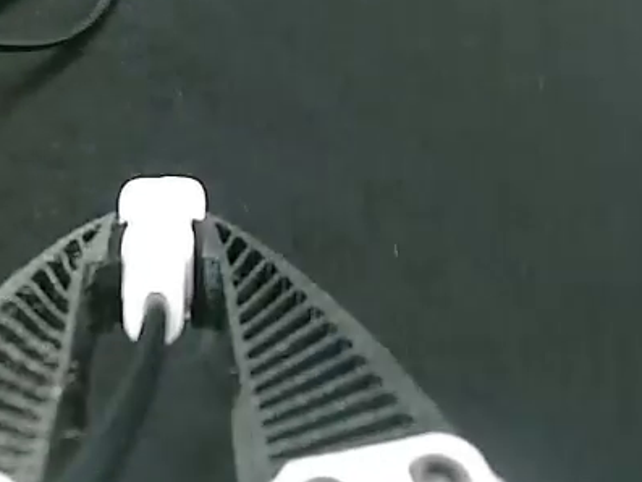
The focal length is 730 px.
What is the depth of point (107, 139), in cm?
21.0
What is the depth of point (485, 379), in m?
0.197
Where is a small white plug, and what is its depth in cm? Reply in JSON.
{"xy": [157, 209], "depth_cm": 13.5}
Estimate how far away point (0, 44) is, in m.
0.213
